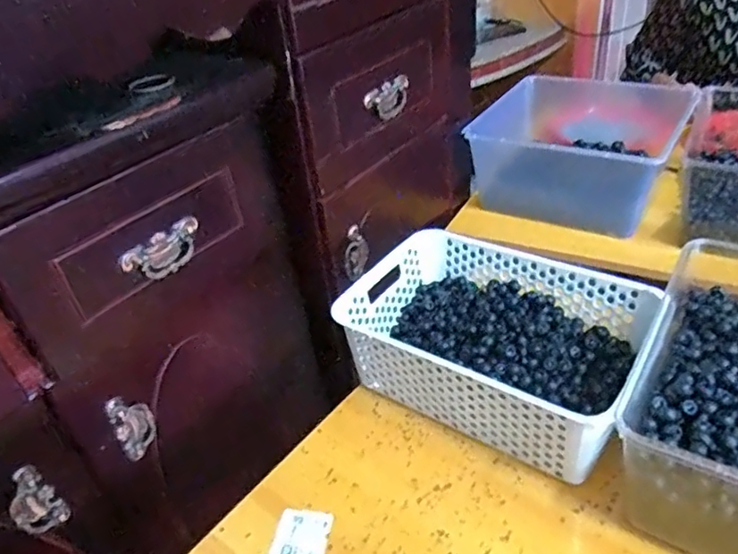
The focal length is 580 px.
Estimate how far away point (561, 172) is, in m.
0.916
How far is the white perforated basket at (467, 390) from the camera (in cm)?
64.2
